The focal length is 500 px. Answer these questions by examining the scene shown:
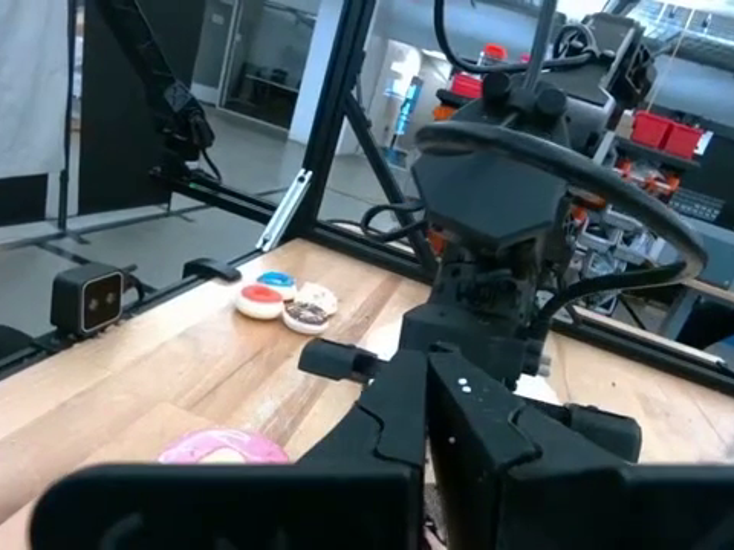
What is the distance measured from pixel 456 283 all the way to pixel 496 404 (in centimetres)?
19.3

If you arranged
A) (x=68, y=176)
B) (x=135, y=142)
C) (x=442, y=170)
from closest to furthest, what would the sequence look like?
(x=442, y=170), (x=68, y=176), (x=135, y=142)

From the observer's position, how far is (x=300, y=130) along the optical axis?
4.70 metres

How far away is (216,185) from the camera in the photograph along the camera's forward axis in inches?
33.46

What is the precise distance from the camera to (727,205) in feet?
11.84

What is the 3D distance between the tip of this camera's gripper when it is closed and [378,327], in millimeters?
464

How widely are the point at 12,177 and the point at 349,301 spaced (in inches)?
84.73

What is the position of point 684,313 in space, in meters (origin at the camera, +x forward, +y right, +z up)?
(2.338, 1.521, -0.187)

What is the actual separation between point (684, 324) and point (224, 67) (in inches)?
171.64

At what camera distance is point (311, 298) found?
0.55m

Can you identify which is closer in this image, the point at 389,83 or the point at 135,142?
the point at 135,142

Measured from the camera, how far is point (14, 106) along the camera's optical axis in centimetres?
200.3

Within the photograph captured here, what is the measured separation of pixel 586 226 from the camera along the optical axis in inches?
84.42

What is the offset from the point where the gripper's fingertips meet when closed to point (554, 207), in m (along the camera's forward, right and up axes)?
(0.090, 0.063, 0.046)

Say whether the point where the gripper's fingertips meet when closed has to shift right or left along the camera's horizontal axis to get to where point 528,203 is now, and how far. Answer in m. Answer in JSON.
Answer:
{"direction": "right", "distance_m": 0.053}

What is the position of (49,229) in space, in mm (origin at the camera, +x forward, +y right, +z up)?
(2375, -1507, 215)

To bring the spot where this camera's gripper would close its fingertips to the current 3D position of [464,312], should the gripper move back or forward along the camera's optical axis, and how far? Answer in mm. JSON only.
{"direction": "forward", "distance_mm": 140}

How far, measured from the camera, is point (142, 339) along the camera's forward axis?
0.42 meters

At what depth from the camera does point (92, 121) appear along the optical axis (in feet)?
7.83

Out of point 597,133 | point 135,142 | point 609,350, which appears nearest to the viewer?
point 597,133

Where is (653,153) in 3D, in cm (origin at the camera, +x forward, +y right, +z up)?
(199.7, 117.1, 49.6)

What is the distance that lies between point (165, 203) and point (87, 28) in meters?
1.12

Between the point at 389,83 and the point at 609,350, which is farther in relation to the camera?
the point at 389,83

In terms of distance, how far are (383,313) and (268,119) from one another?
14.541 ft

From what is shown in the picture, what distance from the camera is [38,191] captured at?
225.6 centimetres

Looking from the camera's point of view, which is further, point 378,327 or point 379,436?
point 378,327

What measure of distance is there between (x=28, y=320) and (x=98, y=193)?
108.7 centimetres
